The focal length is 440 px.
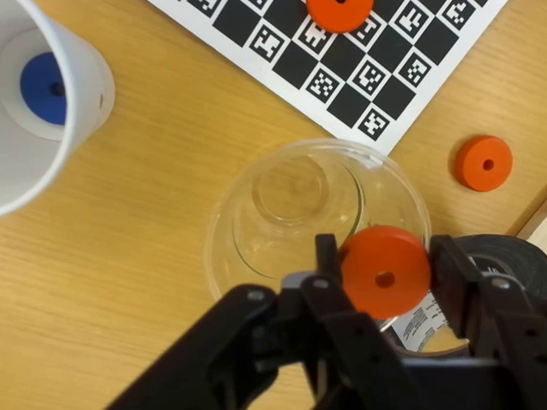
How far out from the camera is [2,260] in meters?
0.283

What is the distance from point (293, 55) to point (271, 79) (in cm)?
1.8

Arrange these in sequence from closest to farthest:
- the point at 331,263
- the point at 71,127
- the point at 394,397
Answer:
the point at 394,397, the point at 331,263, the point at 71,127

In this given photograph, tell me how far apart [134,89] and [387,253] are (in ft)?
0.581

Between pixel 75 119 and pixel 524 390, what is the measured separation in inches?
6.16

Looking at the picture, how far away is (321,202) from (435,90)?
0.098 metres

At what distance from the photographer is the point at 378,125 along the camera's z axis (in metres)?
0.269

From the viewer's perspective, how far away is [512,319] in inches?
3.85

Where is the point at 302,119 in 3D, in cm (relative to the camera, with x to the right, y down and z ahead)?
(1.8, -5.3, 27.1)

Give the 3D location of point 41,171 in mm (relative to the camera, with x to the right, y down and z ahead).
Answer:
(-106, -15, 209)

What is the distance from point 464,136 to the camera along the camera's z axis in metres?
0.284

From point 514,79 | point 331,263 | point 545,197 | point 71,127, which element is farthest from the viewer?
point 545,197

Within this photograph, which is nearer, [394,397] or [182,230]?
[394,397]

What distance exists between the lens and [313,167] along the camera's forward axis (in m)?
0.266

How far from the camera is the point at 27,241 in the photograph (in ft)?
0.922

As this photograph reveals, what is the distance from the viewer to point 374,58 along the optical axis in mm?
256

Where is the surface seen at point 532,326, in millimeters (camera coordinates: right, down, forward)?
(58, 27, 95)

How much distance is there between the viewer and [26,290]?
0.290m

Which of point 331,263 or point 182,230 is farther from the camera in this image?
point 182,230

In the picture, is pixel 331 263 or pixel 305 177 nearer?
pixel 331 263

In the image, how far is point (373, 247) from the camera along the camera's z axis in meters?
0.168

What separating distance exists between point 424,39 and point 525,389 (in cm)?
22.5

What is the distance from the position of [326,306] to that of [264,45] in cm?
18.2
